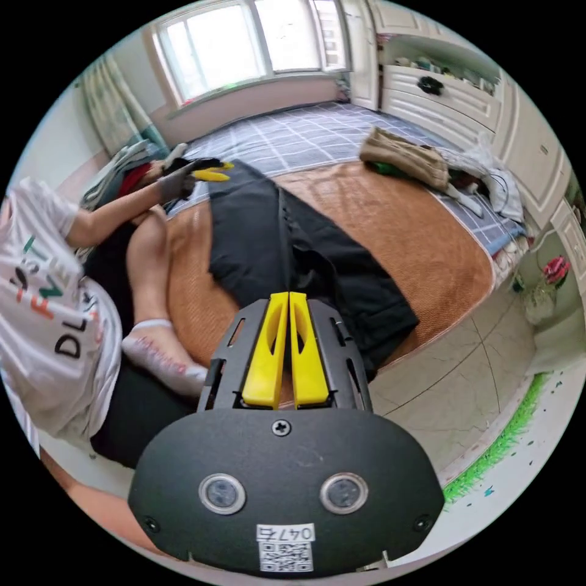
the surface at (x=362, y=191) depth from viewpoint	429 millimeters
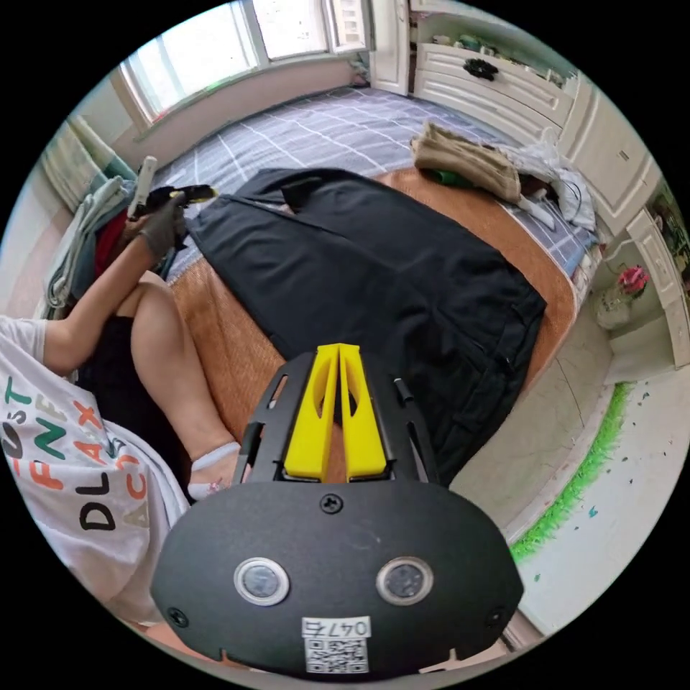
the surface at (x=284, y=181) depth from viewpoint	425 millimeters
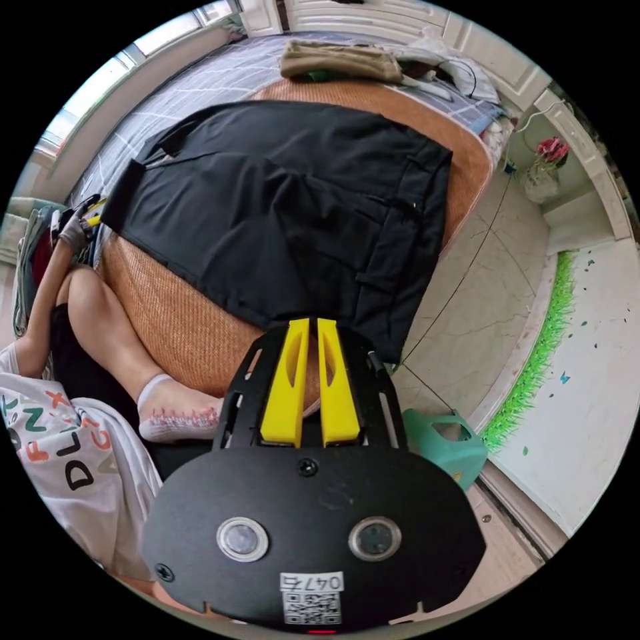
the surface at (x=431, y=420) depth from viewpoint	616 millimeters
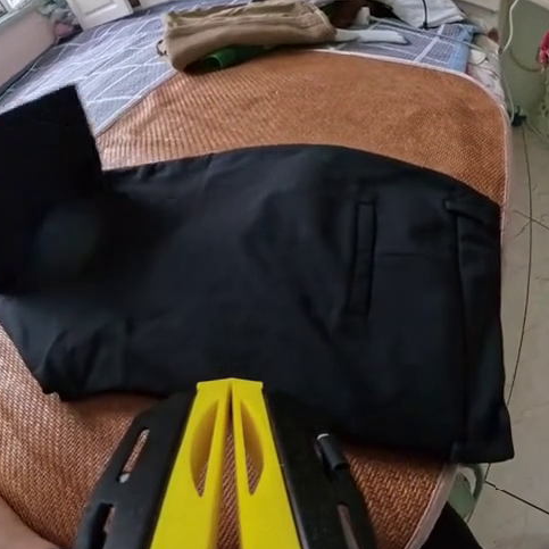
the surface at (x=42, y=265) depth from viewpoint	300 millimeters
